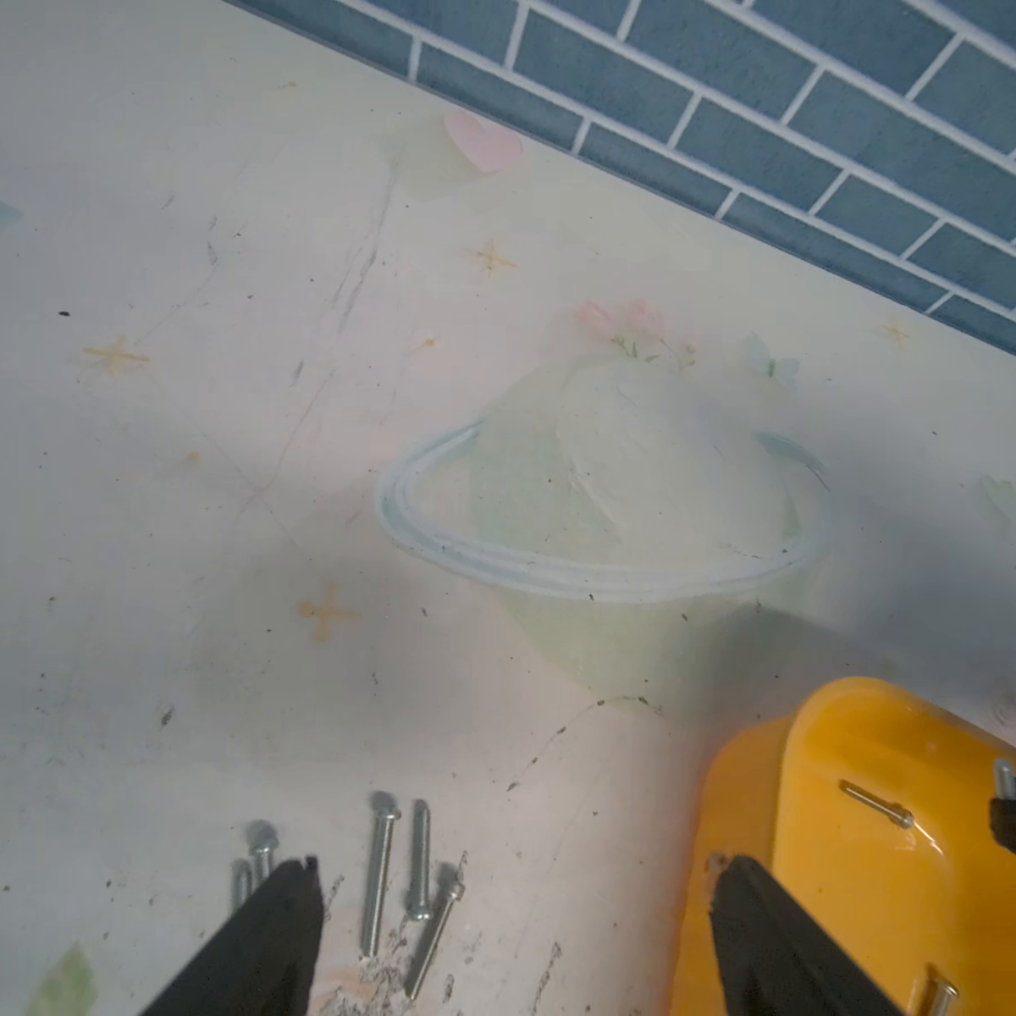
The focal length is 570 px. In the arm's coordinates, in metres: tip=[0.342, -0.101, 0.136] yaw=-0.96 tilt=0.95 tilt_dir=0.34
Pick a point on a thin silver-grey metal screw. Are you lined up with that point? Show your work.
Thin silver-grey metal screw: at (389, 813)
Going straight down, the gripper lands at: (395, 844)
Offset right in the image ≈ -0.003 m
Offset up in the image ≈ 0.010 m
Image right, in the arm's axes = (cos(yaw), sin(yaw)) = (cos(-0.96), sin(-0.96)) = (0.574, -0.819)
Image up, in the arm's axes = (-sin(yaw), cos(yaw)) = (0.819, 0.574)
Move = offset right × image right + offset up × image up = -0.003 × (0.574, -0.819) + 0.010 × (0.819, 0.574) = (0.006, 0.008) m
New position = tip + move = (0.342, -0.101) + (0.006, 0.008) = (0.348, -0.093) m
Distance to move = √(0.006² + 0.008²) = 0.010 m
Lined up (within 0.02 m)? 0.010 < 0.02, so yes
